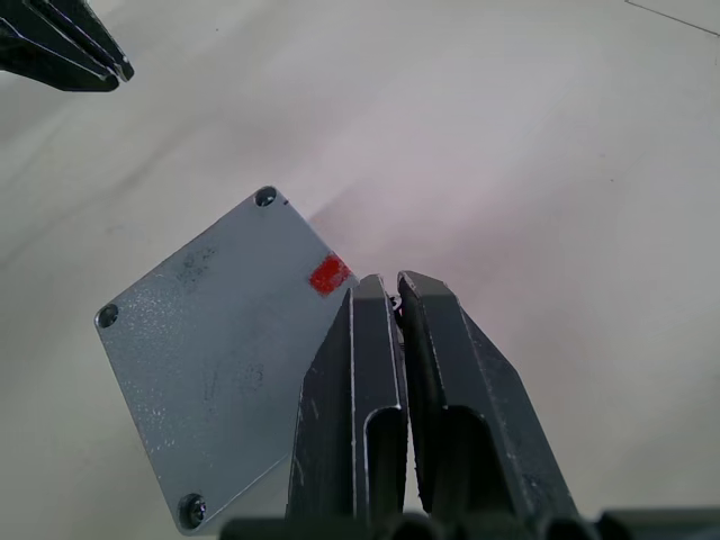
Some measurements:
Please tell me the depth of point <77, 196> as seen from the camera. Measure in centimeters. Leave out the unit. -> 25.1
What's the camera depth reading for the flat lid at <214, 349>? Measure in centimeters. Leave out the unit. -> 12.3
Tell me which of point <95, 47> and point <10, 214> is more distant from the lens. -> point <10, 214>
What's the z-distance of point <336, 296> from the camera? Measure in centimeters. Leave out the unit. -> 12.1
